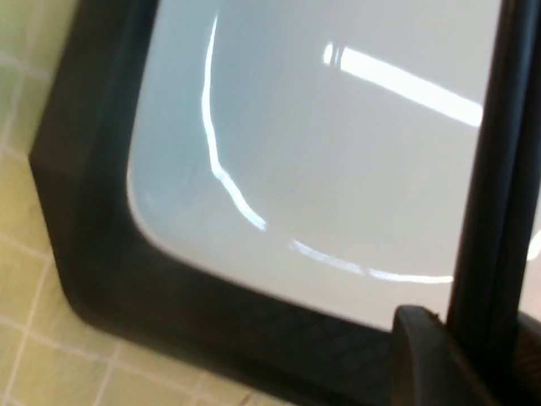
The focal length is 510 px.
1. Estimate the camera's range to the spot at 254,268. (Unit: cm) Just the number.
24.8
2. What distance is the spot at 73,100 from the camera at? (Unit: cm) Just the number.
23.4
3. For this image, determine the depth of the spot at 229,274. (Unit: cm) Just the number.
24.8
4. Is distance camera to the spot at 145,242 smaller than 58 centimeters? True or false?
True
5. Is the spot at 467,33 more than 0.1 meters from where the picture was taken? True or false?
True
